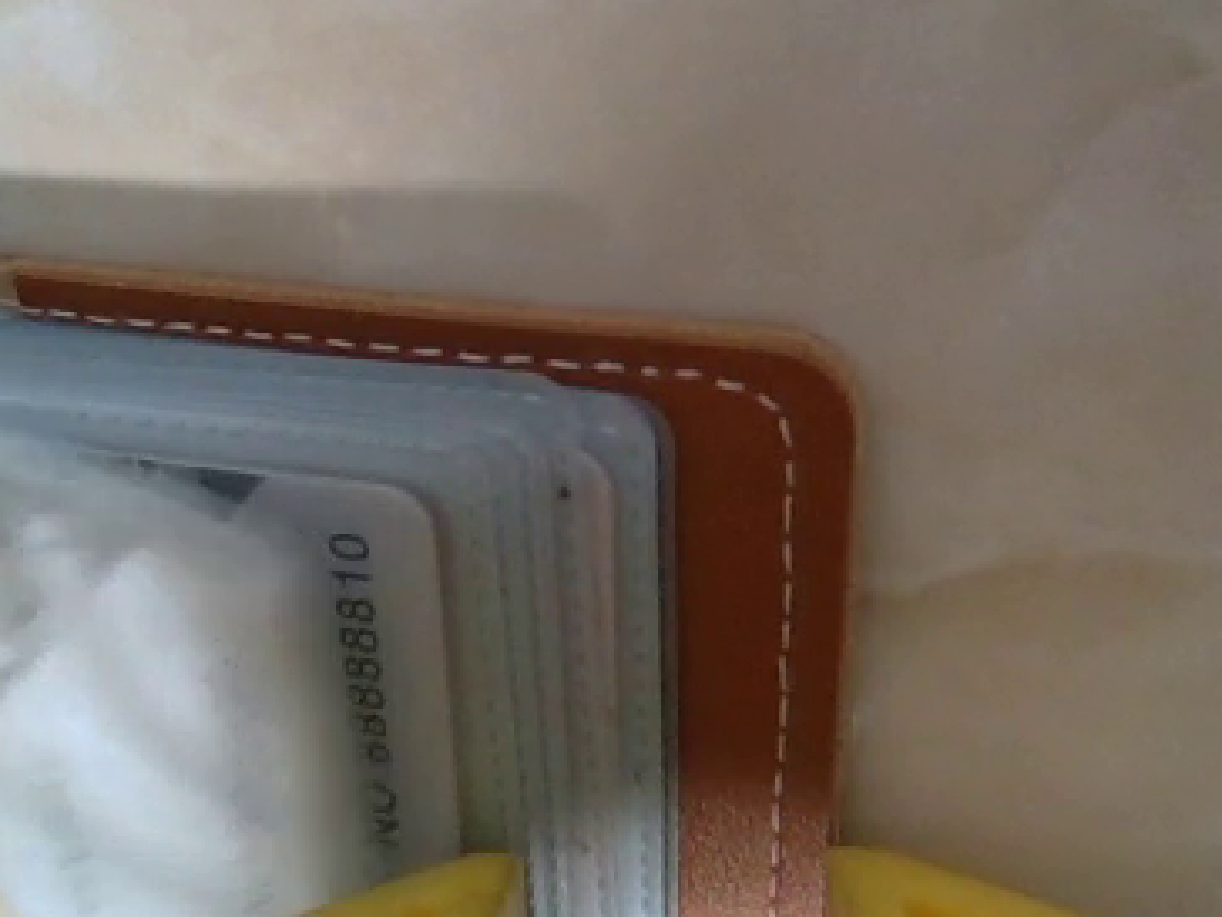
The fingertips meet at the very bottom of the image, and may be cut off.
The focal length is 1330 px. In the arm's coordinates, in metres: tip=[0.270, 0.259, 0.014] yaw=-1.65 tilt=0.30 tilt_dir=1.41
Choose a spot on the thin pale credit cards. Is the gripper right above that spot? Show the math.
Thin pale credit cards: at (374, 670)
Going straight down, the gripper lands at: (679, 908)
Gap right in the picture ≈ -0.018 m
Gap up in the picture ≈ 0.022 m
Picture right, in the arm's axes = (cos(yaw), sin(yaw)) = (cos(-1.65), sin(-1.65)) = (-0.079, -0.997)
Picture up, in the arm's axes = (-sin(yaw), cos(yaw)) = (0.997, -0.079)
Move = gap right × picture right + gap up × picture up = -0.018 × (-0.079, -0.997) + 0.022 × (0.997, -0.079) = (0.023, 0.016) m
Target = tip + move = (0.270, 0.259) + (0.023, 0.016) = (0.293, 0.275) m
Distance to move = √(0.023² + 0.016²) = 0.028 m
Lined up (within 0.02 m)? 0.028 ≥ 0.02, so no
